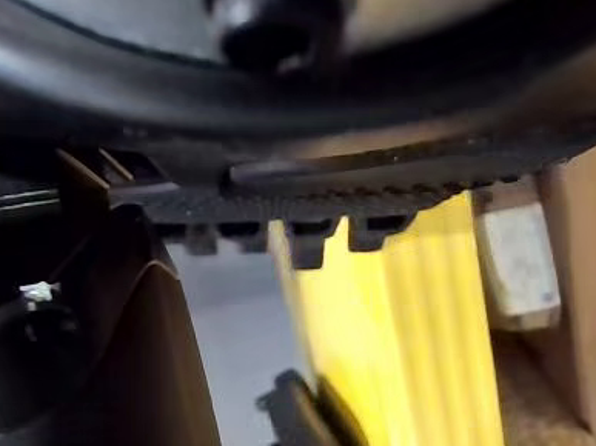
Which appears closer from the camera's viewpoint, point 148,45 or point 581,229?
point 148,45

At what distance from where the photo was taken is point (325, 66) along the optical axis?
6.2 cm

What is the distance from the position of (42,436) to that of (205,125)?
0.04 meters

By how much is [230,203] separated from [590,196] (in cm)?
33.0

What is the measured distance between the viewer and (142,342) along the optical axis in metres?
0.06

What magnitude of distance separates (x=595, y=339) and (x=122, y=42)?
1.280ft

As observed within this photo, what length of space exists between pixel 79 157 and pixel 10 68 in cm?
1.8

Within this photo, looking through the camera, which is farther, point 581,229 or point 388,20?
point 581,229

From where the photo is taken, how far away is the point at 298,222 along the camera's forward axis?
10.1 cm

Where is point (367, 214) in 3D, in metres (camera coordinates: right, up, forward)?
(0.012, 0.001, 0.089)

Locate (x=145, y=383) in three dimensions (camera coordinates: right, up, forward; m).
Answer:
(-0.021, -0.022, 0.061)

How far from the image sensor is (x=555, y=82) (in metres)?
0.07

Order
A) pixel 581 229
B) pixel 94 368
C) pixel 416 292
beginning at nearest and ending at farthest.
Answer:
pixel 94 368 → pixel 416 292 → pixel 581 229

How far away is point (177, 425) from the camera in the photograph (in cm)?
6.7

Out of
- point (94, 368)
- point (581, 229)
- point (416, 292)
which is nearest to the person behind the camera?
point (94, 368)

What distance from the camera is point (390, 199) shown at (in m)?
0.08

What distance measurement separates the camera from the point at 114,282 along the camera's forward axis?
0.06 metres

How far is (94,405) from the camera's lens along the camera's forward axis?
2.01 inches

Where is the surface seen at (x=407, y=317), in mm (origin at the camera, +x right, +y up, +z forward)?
(45, -40, 198)

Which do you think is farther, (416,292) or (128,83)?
(416,292)

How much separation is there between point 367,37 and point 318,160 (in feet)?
0.05

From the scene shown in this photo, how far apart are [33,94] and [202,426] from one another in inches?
2.28

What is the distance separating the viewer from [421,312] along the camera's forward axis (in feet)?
0.65
